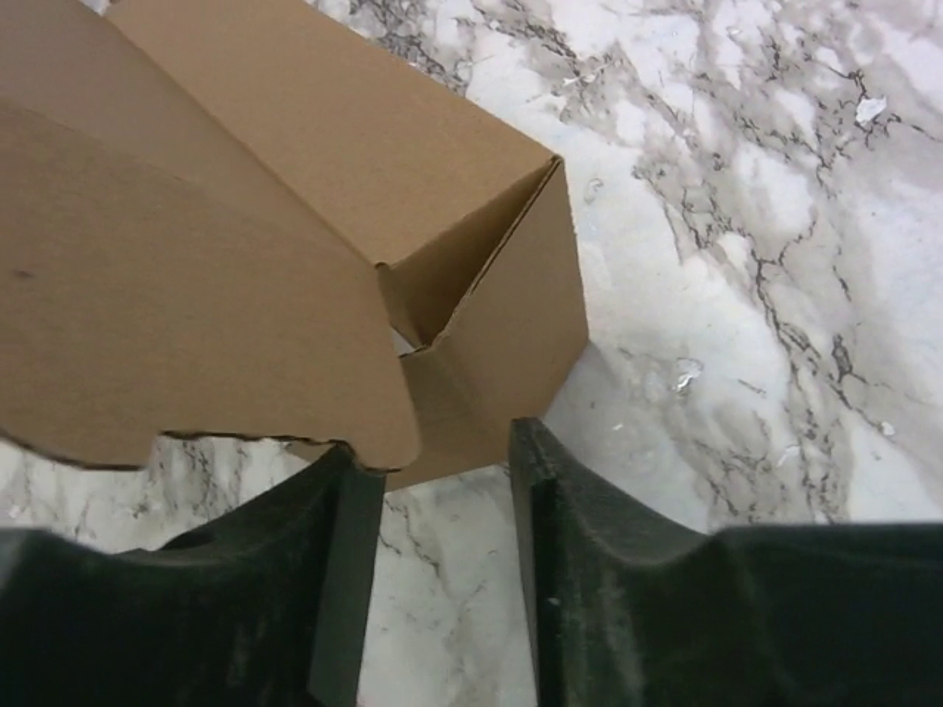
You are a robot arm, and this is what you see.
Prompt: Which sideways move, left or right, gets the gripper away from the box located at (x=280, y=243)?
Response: Right.

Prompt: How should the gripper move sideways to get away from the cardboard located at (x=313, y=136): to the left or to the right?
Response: Right.

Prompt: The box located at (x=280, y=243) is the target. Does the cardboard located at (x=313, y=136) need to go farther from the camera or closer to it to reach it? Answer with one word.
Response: Closer.

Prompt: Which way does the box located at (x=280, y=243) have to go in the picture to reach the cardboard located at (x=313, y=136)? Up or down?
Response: Up.

